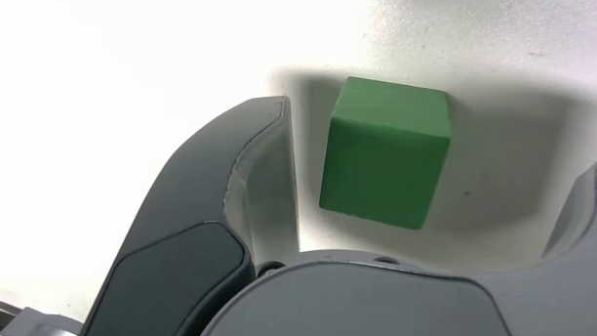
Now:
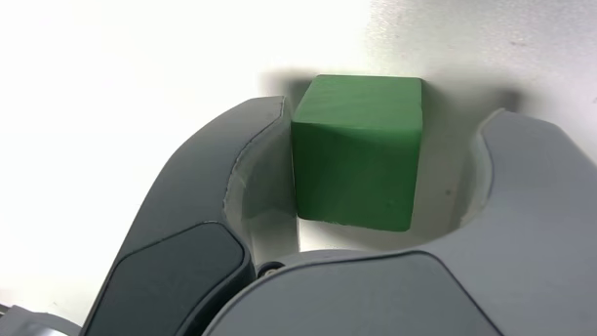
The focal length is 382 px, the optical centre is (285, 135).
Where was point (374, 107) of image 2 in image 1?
[404, 111]
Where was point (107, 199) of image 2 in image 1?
[131, 200]
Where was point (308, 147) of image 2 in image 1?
[344, 146]
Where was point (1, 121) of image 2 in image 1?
[32, 122]
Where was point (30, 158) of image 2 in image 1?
[57, 159]
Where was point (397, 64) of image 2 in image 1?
[422, 72]
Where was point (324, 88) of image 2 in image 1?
[356, 90]
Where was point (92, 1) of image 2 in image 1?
[132, 9]
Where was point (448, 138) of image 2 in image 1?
[468, 142]
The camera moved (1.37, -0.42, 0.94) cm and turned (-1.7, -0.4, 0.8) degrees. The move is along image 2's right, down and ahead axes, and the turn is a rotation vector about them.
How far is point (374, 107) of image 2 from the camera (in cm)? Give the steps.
Same point in image 1: (404, 111)
Lens distortion: small
Without the rotation = (404, 111) rotated by (1.7, 0.4, -0.8) degrees = (407, 98)
Parallax in x = 407 - 374 = 33 px
Pixels from centre = 407 - 285 = 122 px
Depth = (focal length * move right - pixels from centre * move ahead) / parallax = (382 * 1.37 - 122 * 0.94) / 33 = (523.34 - 114.68) / 33 = 408.66 / 33 = 12.4 cm
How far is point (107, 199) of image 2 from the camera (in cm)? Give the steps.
Same point in image 1: (131, 200)
Lens distortion: small
Without the rotation = (131, 200) rotated by (1.7, 0.4, -0.8) degrees = (136, 190)
Parallax in x = 136 - 107 = 29 px
Pixels from centre = 136 - 285 = -149 px
Depth = (focal length * move right - pixels from centre * move ahead) / parallax = (382 * 1.37 - (-149) * 0.94) / 29 = (523.34 - (-140.06)) / 29 = 663.4 / 29 = 22.9 cm
